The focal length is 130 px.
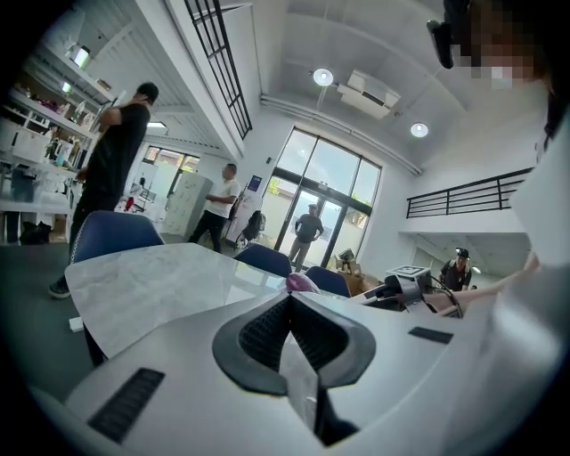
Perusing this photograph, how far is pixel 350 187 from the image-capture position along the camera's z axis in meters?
4.145

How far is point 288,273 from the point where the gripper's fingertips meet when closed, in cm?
79.6

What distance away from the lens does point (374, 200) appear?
13.359 ft

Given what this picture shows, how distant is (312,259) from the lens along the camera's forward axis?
4.055m

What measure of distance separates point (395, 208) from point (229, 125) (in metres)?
5.462

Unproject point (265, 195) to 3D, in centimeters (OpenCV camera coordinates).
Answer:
(-65.2, -94.6, 404.4)

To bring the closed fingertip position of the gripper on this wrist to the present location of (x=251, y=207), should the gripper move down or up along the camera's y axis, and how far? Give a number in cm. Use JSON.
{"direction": "up", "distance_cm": 54.7}

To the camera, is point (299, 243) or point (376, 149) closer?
point (299, 243)

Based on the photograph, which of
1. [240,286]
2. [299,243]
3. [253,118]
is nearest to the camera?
[240,286]

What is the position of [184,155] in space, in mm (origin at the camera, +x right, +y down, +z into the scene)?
(-3665, -2543, 3808)

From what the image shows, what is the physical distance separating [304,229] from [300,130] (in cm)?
357.8

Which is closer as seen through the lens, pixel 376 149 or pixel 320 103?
pixel 320 103

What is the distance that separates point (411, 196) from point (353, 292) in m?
4.041

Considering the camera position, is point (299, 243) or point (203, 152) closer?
point (299, 243)

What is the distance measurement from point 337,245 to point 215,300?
4.179 meters

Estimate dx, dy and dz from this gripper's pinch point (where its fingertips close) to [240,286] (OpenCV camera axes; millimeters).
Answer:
(-179, 170, 349)

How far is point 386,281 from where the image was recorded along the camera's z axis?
0.193 meters

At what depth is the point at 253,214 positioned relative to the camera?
3366 mm

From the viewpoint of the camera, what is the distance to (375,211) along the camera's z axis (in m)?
3.850

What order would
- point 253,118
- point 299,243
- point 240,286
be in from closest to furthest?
1. point 240,286
2. point 299,243
3. point 253,118

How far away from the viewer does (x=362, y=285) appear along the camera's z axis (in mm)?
3047

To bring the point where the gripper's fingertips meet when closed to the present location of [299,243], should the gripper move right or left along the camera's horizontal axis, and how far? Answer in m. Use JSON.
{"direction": "right", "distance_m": 0.285}

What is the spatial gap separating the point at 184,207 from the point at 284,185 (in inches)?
117.41

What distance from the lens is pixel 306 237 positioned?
306.5 centimetres

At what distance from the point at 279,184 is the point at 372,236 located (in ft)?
11.040

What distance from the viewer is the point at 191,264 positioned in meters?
0.437

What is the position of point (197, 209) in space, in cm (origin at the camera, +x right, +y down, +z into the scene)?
(-254.1, -46.7, 338.5)
